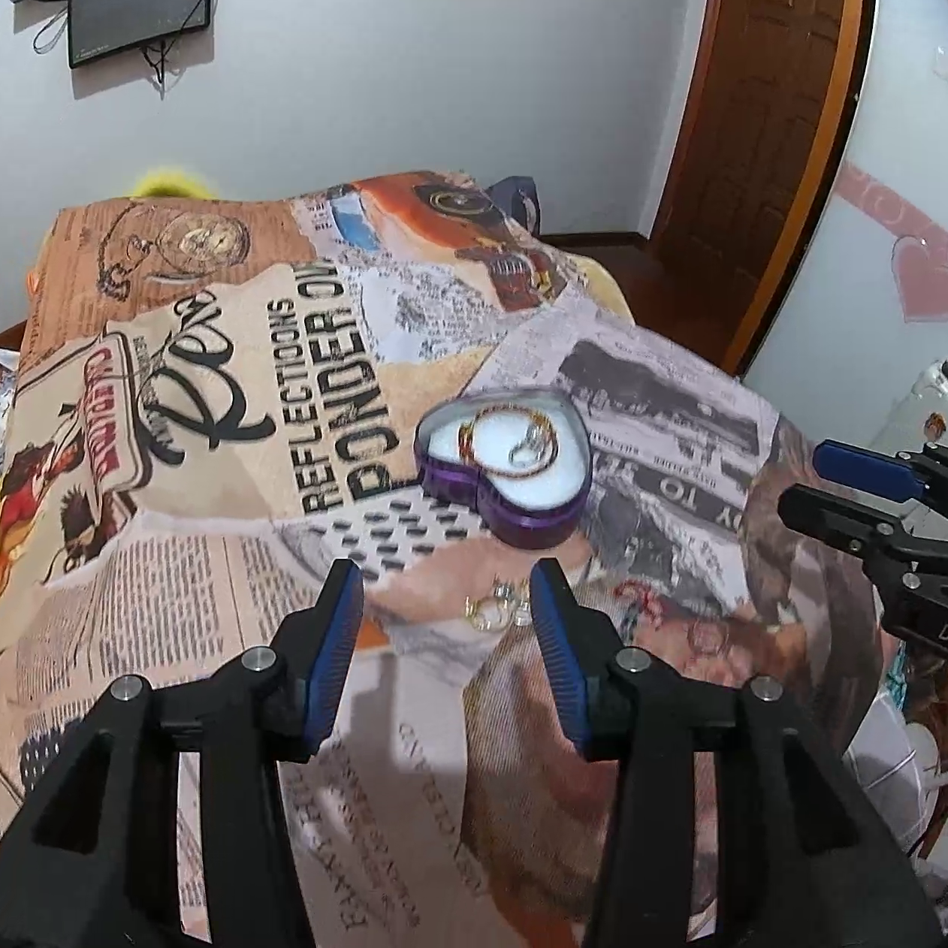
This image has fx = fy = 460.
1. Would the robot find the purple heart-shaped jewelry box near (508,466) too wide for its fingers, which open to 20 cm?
no
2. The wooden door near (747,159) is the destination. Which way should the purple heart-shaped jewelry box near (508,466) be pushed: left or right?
right
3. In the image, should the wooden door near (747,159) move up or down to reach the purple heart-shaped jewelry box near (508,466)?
down
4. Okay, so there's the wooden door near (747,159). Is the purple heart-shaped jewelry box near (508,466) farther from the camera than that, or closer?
closer
